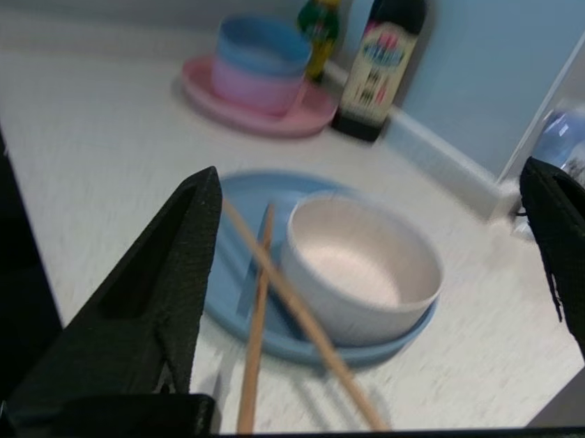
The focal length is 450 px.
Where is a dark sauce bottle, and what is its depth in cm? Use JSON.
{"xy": [399, 10], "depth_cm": 53.6}
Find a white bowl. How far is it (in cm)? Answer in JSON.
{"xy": [358, 261], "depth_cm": 37.5}
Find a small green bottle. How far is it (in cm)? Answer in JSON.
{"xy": [318, 15], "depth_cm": 66.4}
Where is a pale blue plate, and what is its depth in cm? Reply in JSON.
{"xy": [253, 189], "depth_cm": 39.9}
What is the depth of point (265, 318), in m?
0.29
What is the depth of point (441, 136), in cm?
58.5
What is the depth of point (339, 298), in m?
0.27
